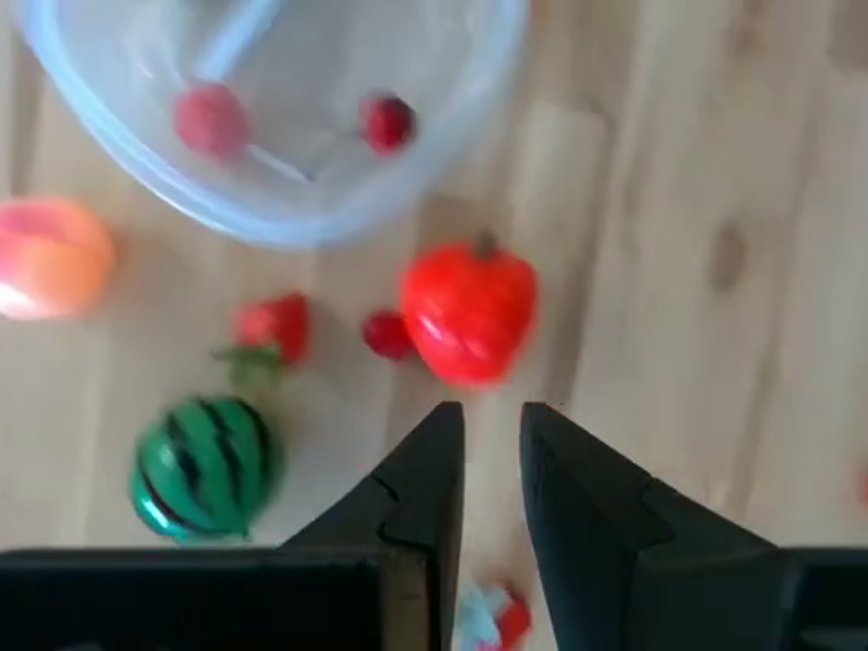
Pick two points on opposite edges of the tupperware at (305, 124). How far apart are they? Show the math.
Real size ≈ 18.5 cm
Endpoints: (80, 124), (487, 124)
Size in pixels = 487 − 80 = 407 px
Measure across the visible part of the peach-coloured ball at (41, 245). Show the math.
Real size ≈ 4.8 cm
Endpoints: (41, 198), (41, 317)
Size in pixels = 317 − 198 = 119 px
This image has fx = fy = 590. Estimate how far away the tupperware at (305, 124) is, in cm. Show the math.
Distance from the camera = focal length × real size ÷ size in pixels = 590 × 18.5 ÷ 407 = 26.8 cm
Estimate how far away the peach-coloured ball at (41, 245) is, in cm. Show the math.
Distance from the camera = focal length × real size ÷ size in pixels = 590 × 4.8 ÷ 119 = 23.8 cm
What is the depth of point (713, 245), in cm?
28.1
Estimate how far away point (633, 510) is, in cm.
6.6
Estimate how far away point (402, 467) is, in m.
0.078
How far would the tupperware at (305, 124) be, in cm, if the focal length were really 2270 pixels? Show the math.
Distance from the camera = focal length × real size ÷ size in pixels = 2270 × 18.5 ÷ 407 = 103.2 cm
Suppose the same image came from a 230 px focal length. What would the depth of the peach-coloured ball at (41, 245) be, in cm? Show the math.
Distance from the camera = focal length × real size ÷ size in pixels = 230 × 4.8 ÷ 119 = 9.3 cm
